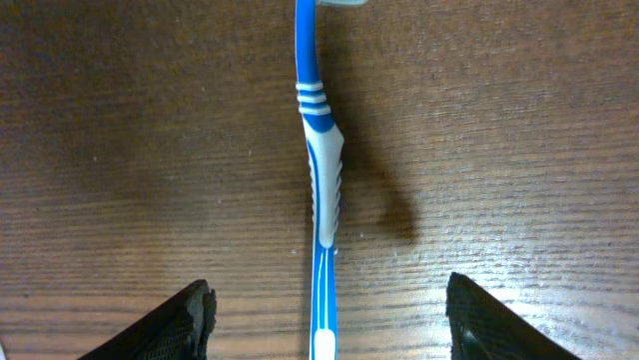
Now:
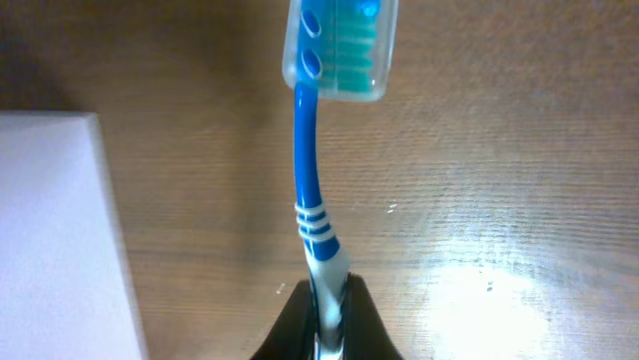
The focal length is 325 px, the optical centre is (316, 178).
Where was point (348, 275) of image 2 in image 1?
on the gripper
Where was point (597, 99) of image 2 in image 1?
[605, 88]
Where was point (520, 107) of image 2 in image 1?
[504, 105]
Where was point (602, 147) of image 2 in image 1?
[620, 152]
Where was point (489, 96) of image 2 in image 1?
[461, 93]
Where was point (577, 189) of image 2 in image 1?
[593, 210]
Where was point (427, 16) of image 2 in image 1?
out of view
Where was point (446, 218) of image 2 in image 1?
[423, 260]
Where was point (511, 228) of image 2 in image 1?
[511, 268]
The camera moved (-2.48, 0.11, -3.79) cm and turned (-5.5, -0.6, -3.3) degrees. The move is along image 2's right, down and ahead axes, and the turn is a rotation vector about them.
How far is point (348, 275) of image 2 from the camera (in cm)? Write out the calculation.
In image 1: it moves with the camera, so can't triangulate
Estimated depth ~ 9.0 cm
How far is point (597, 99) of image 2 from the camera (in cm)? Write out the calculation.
In image 1: (605, 88)
Lens distortion: small
Without the rotation = (605, 88) rotated by (5.5, 0.6, 3.3) degrees = (626, 70)
Parallax in x = 626 - 597 = 29 px
Pixels from centre = 626 - 316 = 310 px
Depth = (focal length * move right - pixels from centre * move ahead) / parallax = (325 * (-2.48) - 310 * (-3.79)) / 29 = (-806 - (-1174.9)) / 29 = 368.9 / 29 = 12.7 cm
